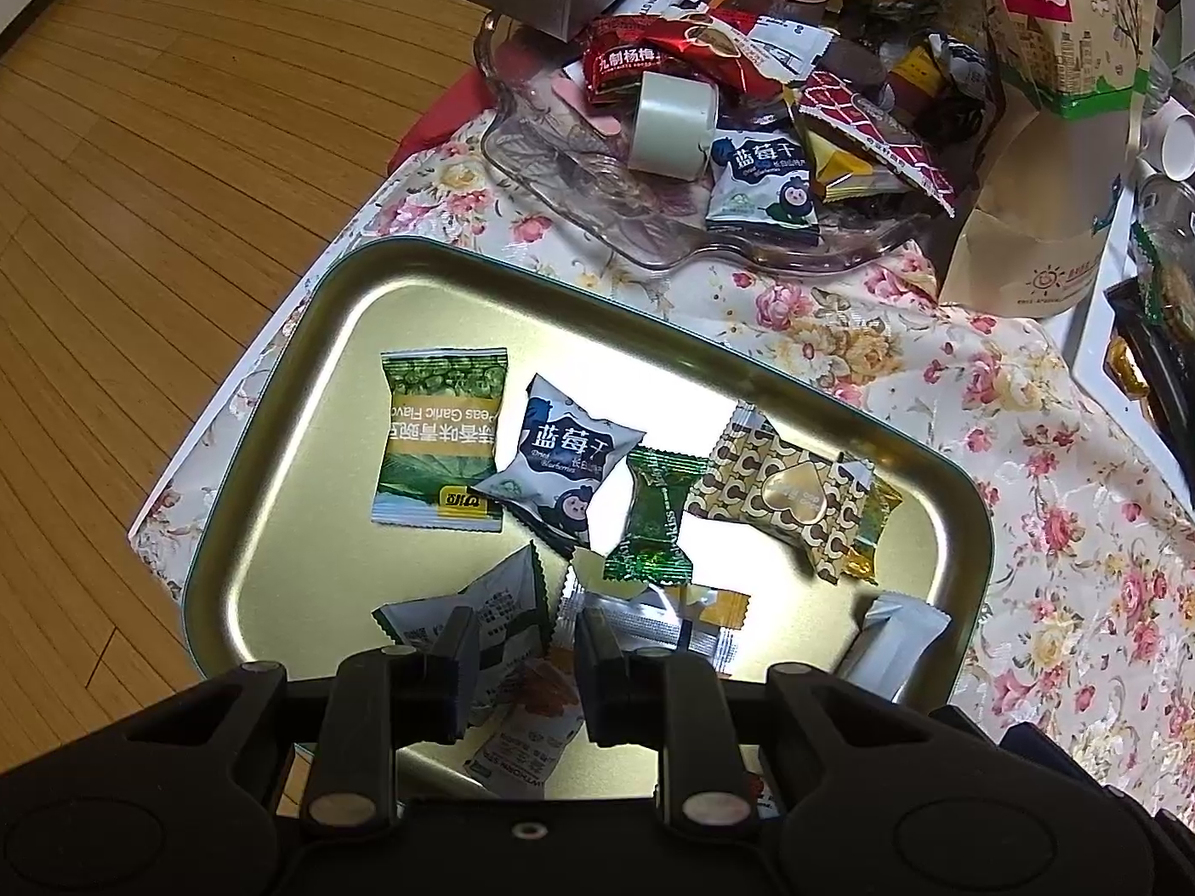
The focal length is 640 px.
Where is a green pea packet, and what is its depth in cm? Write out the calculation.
Position in the image: (441, 448)
Opposite edges: (436, 528), (442, 349)
Span in the image = sqrt((442 - 436)^2 + (528 - 349)^2) = 179 px
True span ≈ 7.1 cm
Distance = focal length * true span / span in the image = 640 * 7.1 / 179 = 25.4 cm
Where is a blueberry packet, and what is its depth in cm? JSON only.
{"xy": [569, 453], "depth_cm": 22.8}
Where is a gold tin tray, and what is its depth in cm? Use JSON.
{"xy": [288, 465], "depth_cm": 25.5}
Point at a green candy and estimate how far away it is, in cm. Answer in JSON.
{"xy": [654, 521], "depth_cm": 23.8}
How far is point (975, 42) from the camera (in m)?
0.226
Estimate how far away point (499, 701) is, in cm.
22.9
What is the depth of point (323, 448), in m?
0.255
